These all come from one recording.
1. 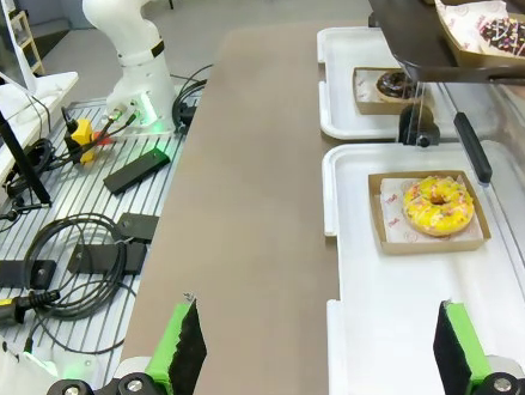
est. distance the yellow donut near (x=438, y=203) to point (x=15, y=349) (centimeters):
60
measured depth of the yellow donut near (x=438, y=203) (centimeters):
54
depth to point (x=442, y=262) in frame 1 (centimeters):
50
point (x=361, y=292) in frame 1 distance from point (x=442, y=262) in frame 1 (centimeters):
11
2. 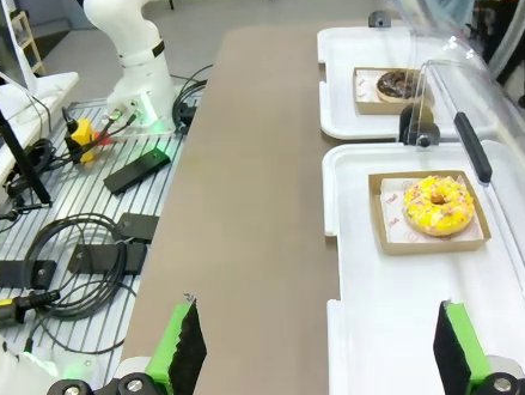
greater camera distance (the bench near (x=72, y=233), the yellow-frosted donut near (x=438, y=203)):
bench
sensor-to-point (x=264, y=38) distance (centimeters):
106
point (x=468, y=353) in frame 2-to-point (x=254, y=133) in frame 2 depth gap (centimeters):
66
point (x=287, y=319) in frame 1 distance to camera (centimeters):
48
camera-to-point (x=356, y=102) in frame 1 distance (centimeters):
76
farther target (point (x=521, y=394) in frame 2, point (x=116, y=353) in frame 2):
point (x=116, y=353) in frame 2
